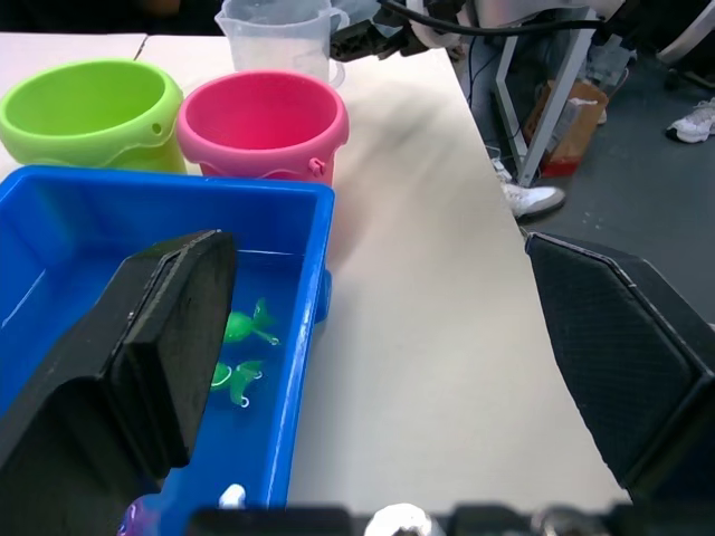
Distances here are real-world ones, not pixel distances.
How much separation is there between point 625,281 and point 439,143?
1.352ft

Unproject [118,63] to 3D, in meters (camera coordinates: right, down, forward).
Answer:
(-0.179, -0.152, 0.323)

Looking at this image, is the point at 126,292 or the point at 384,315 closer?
the point at 126,292

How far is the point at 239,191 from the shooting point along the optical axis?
10.61 inches

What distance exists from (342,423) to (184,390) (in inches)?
7.40

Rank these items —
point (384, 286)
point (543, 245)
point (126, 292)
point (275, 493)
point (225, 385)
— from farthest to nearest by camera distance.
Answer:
point (384, 286) → point (225, 385) → point (275, 493) → point (543, 245) → point (126, 292)

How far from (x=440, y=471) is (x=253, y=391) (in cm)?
10.9

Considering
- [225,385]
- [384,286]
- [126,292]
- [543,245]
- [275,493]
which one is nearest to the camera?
[126,292]

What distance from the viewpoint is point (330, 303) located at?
0.30 meters

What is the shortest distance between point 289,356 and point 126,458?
0.427 ft

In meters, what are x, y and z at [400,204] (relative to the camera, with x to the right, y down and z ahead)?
(0.037, -0.054, 0.384)

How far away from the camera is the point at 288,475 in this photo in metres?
0.16

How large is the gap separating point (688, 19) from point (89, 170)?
0.39 metres

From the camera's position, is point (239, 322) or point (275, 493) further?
point (239, 322)

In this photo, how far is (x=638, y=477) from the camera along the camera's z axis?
0.07 metres

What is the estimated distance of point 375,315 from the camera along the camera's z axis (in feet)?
0.97

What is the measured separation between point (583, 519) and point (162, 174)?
0.919 ft

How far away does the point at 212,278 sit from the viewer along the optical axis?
0.08 metres

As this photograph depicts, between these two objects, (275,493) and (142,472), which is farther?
(275,493)

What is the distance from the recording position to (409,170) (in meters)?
0.42

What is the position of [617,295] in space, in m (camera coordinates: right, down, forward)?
(0.041, 0.005, 0.069)

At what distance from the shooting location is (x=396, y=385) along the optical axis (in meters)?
0.26

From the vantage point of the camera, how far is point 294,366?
0.19 m
